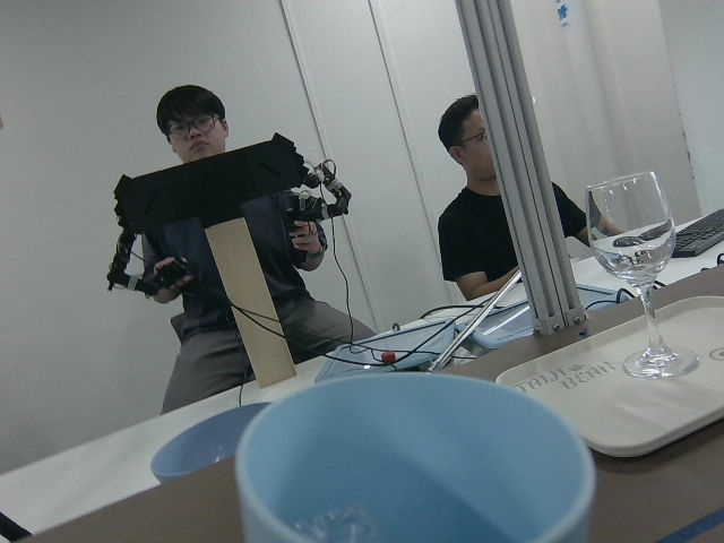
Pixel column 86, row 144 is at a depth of 2.34 m.
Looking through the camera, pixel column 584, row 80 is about 2.61 m away.
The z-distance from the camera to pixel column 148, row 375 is 2.47 m.
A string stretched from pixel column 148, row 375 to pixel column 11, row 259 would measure 0.77 m.
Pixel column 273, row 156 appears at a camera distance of 1.23 m.
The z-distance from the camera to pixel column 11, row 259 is 2.28 m.
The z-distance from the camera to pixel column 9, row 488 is 1.11 m.
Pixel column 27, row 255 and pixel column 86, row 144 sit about 0.55 m from each other.
